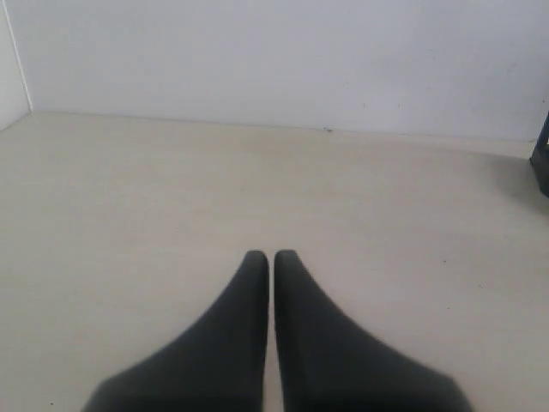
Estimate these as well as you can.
### How far into the scene is the point at <279, 34>, counting from the camera in cm? Answer in JSON.
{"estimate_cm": 62.9}

### Find the distance between the point at <165, 196> and the camera. Report lengths in cm. Answer in JSON.
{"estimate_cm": 51.4}

### Would the point at <402, 218> be more than 60 cm from the camera in this shot? Answer in JSON.
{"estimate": false}

### I'd like the distance from the camera to the point at <114, 22>. Report lengths in cm. Answer in JSON.
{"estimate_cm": 64.7}

